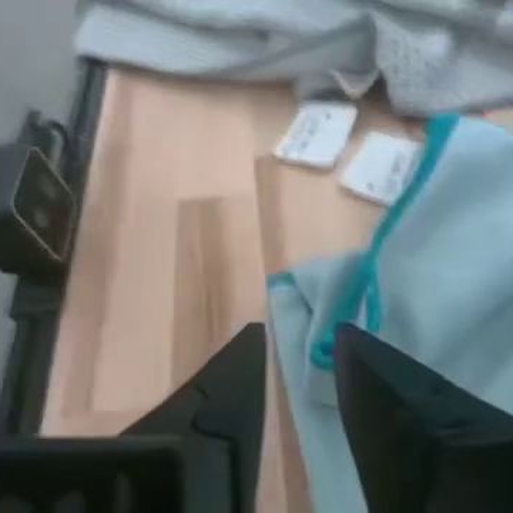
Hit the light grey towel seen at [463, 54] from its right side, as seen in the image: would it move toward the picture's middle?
yes

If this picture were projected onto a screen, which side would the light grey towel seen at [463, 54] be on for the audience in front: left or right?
right

